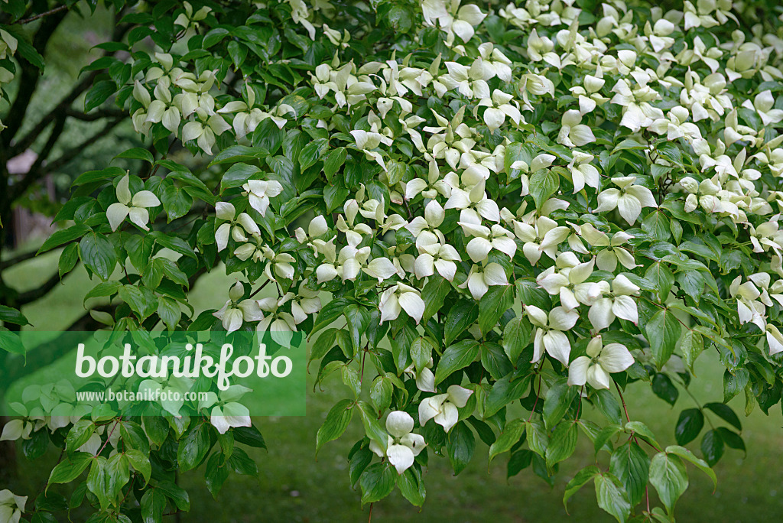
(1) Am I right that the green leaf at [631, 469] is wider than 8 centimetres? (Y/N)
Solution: N
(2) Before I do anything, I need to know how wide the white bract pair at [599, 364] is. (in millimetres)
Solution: roughly 73 millimetres
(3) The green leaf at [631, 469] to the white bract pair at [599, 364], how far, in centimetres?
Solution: roughly 11 centimetres
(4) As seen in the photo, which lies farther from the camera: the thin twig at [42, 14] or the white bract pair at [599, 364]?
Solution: the thin twig
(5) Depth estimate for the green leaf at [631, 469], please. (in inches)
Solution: roughly 33 inches
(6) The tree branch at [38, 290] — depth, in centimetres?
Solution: roughly 153 centimetres
